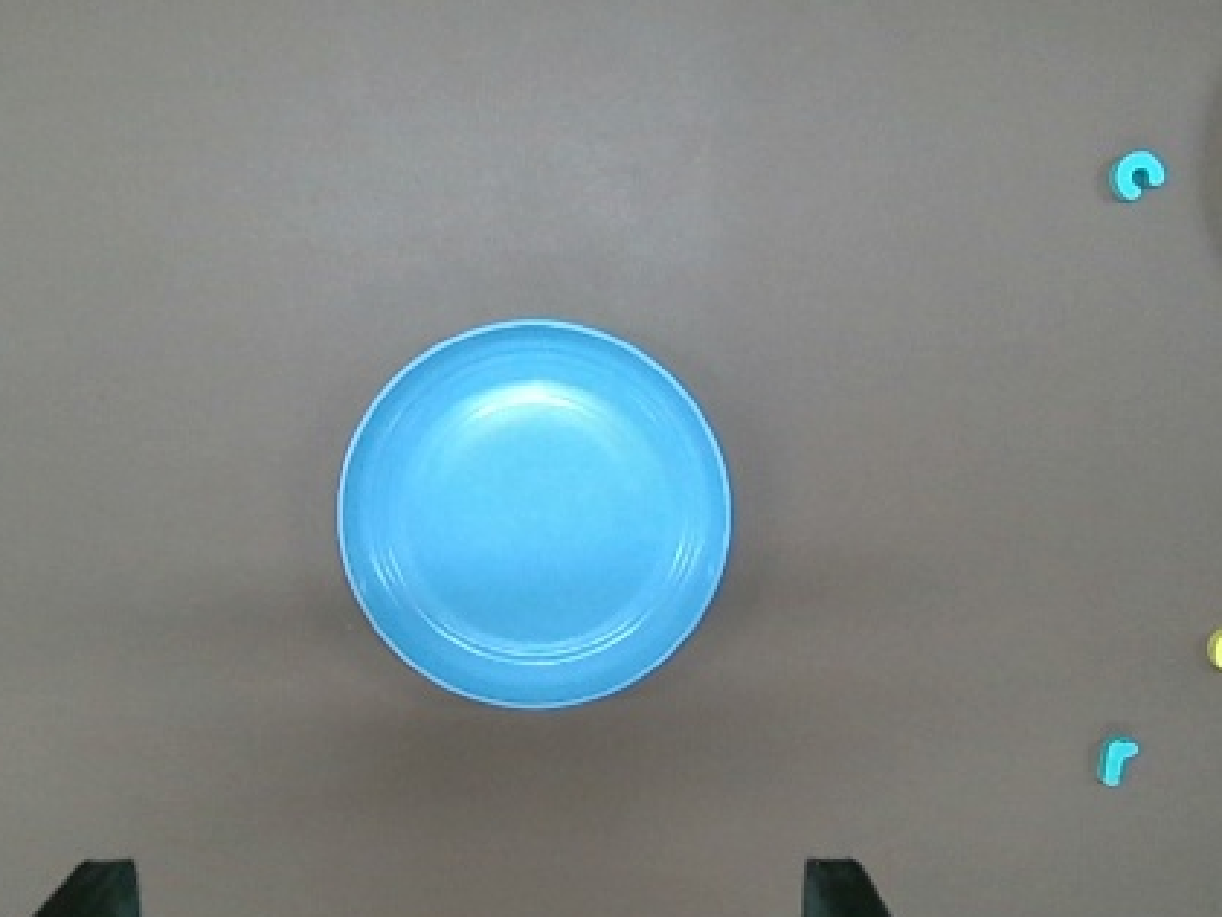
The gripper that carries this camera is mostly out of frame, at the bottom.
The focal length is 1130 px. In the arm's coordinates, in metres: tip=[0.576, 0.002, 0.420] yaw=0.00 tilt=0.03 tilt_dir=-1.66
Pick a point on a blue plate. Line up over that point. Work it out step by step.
Blue plate: pixel (532, 497)
Where the gripper would land: (529, 480)
Offset right in the picture ≈ 0.002 m
Offset up in the picture ≈ -0.009 m
Picture right, in the arm's axes = (cos(yaw), sin(yaw)) = (cos(0.00), sin(0.00)) = (1.000, 0.000)
Picture up, in the arm's axes = (-sin(yaw), cos(yaw)) = (0.000, 1.000)
Move = offset right × picture right + offset up × picture up = 0.002 × (1.000, 0.000) + (-0.009) × (0.000, 1.000) = (0.002, -0.009) m
Target = tip + move = (0.576, 0.002) + (0.002, -0.009) = (0.578, -0.007) m
Length of the move = √(0.002² + (-0.009)²) = 0.009 m
Already lined up (within 0.02 m)? 0.009 < 0.02, so yes
